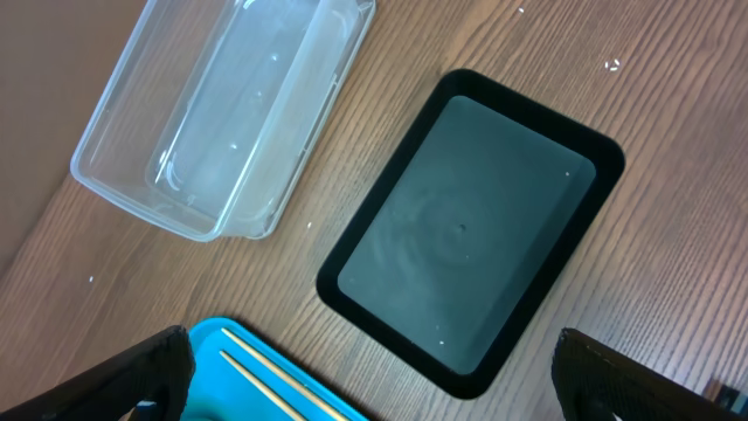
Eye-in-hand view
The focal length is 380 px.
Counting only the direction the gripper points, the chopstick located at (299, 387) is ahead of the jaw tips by 21 cm.
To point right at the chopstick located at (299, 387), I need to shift 8 cm to the left and 26 cm down.
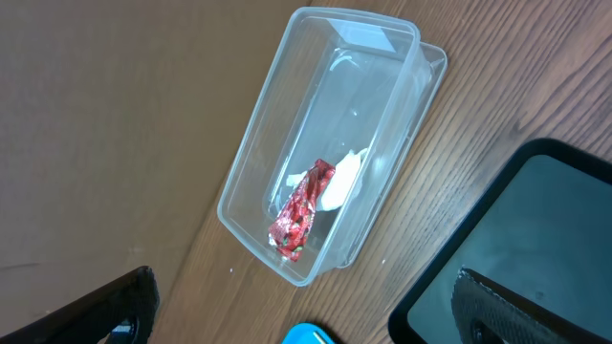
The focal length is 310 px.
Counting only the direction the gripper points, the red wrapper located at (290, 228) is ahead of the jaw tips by 27 cm.
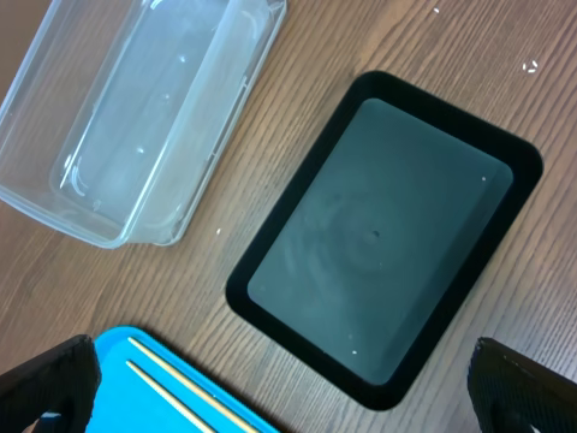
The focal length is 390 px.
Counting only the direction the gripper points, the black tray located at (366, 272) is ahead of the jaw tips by 25 cm.
